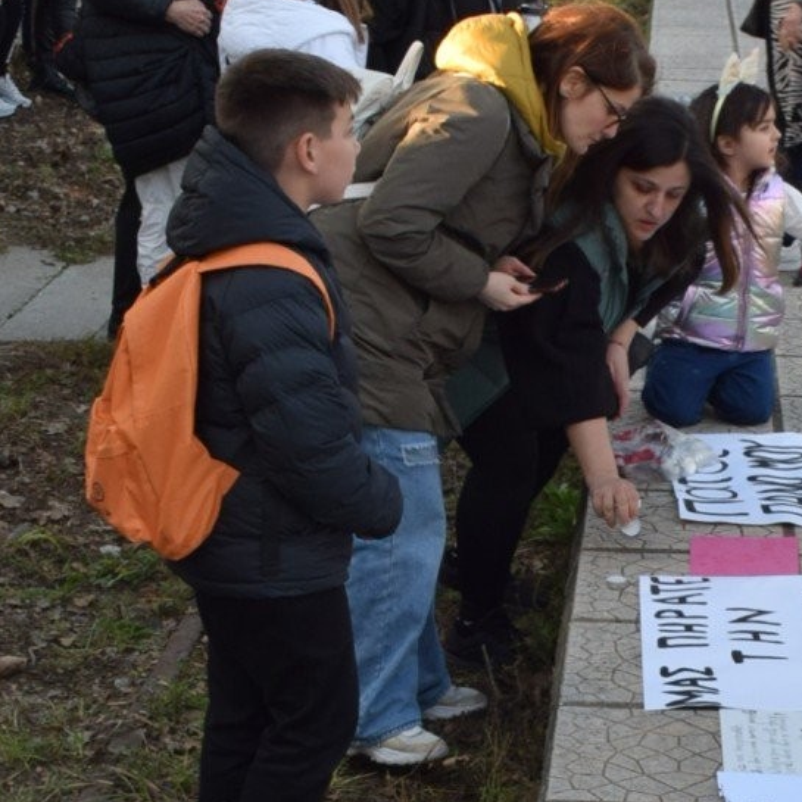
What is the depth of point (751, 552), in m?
5.80
